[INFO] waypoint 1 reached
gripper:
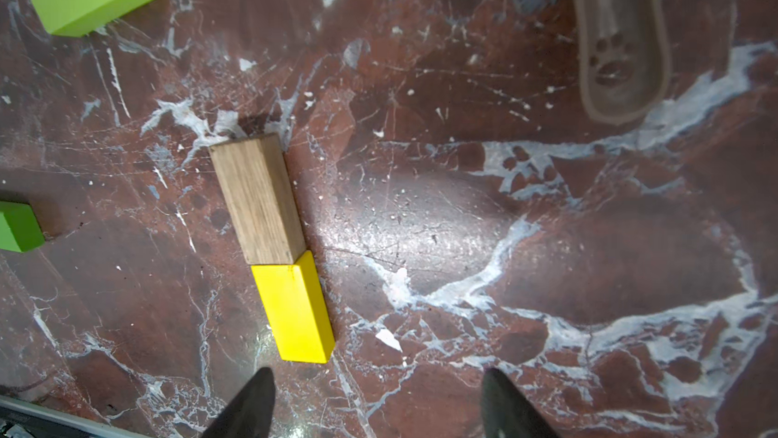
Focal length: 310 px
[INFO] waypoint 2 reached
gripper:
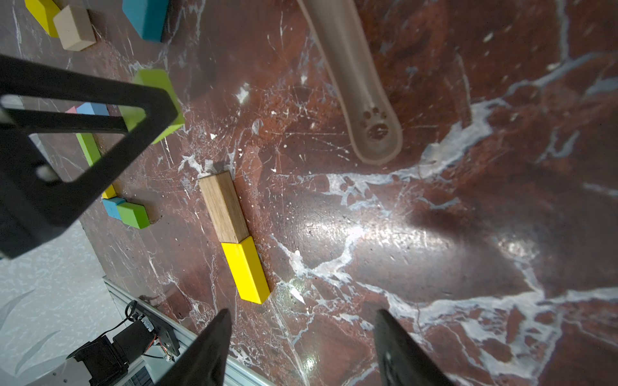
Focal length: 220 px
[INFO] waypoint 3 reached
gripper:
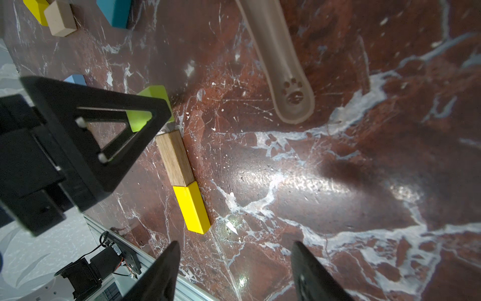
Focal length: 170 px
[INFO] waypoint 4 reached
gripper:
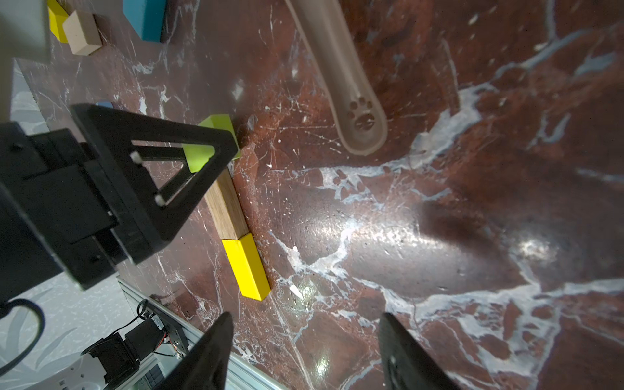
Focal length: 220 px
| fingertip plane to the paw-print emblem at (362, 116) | 4.7 cm |
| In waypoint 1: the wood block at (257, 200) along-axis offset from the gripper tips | 7.0 cm |
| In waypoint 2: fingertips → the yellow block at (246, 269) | 11.8 cm |
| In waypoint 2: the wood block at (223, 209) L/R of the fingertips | Left |
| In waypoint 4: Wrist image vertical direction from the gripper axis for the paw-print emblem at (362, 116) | Up |
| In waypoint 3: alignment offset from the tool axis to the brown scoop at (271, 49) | Right: 2.0 cm and up: 9.3 cm |
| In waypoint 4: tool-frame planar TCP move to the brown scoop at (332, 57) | Right: 1.1 cm and up: 9.6 cm |
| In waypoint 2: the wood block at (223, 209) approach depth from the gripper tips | 10.0 cm |
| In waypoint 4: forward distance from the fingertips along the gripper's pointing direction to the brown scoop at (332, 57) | 5.1 cm |
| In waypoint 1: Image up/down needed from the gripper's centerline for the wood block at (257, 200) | Up |
